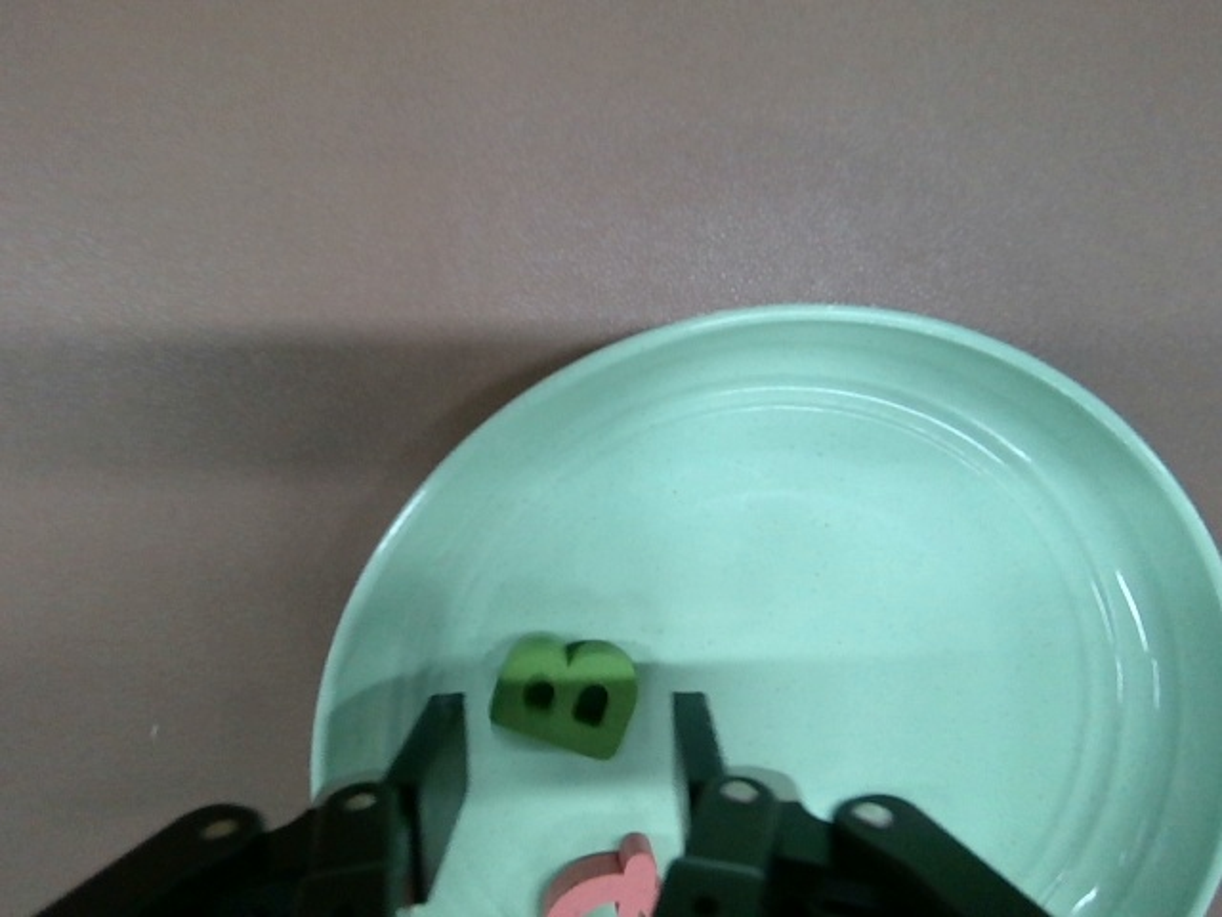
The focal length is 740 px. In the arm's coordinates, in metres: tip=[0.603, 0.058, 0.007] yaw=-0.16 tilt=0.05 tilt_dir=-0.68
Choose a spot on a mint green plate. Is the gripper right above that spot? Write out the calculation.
Mint green plate: pixel (930, 581)
Going straight down, the gripper lands at: (566, 730)
Error right in the picture ≈ 0.084 m
Error up in the picture ≈ 0.030 m
Picture right, in the arm's axes = (cos(yaw), sin(yaw)) = (cos(-0.16), sin(-0.16)) = (0.987, -0.159)
Picture up, in the arm's axes = (-sin(yaw), cos(yaw)) = (0.159, 0.987)
Move = error right × picture right + error up × picture up = 0.084 × (0.987, -0.159) + 0.030 × (0.159, 0.987) = (0.088, 0.016) m
Goal = tip + move = (0.603, 0.058) + (0.088, 0.016) = (0.691, 0.074) m
Distance to move = √(0.088² + 0.016²) = 0.089 m
Lined up (within 0.02 m)? 0.089 ≥ 0.02, so no
